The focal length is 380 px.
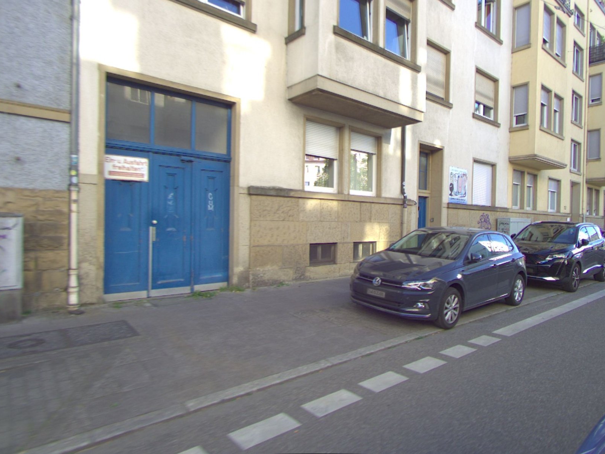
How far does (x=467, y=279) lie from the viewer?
18.5 ft

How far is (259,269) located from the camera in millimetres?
7899

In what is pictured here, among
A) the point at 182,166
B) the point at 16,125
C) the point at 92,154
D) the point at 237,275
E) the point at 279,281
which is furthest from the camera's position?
the point at 279,281

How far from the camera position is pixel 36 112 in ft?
18.3

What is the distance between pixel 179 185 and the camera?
7.15 m

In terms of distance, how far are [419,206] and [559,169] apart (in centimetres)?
1216

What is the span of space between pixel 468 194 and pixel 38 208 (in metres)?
12.4

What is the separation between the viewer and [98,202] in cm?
612

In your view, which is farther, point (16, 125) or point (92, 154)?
point (92, 154)

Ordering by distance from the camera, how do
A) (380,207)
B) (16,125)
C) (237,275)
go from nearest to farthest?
(16,125)
(237,275)
(380,207)

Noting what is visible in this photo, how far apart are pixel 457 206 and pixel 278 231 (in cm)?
739

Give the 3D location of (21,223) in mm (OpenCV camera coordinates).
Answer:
(-3772, -42, 5236)

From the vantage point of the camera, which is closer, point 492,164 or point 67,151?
point 67,151

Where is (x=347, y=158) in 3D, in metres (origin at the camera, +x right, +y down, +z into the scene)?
(1.13, -1.66, 9.39)

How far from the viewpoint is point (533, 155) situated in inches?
567

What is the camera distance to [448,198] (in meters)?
12.3

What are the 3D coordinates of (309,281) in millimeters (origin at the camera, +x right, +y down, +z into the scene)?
(156, 1185, 8460)

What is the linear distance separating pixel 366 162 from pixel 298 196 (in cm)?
312

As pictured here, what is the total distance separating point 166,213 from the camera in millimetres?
7043

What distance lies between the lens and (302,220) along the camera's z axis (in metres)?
8.53

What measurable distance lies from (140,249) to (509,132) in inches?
575

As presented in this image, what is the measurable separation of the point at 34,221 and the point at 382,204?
25.1 ft

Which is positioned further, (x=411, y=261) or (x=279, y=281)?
(x=279, y=281)
